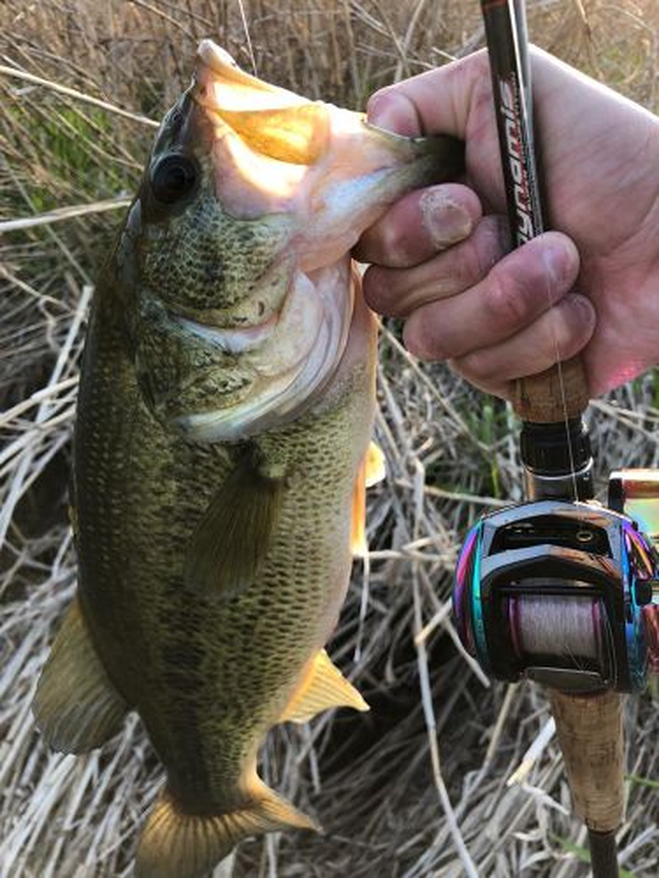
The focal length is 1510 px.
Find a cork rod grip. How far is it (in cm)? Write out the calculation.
Position in the image: (593, 755)
Edge pixels: (582, 696), (605, 831)
Size in the image = √((605 − 582)² + (831 − 696)²) = 137 px
Actual size ≈ 4.5 cm
Distance = focal length × actual size ÷ size in the image = 1510 × 4.5 ÷ 137 = 49.6 cm
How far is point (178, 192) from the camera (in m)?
0.439
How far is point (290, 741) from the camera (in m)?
0.704
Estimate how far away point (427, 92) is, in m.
0.462
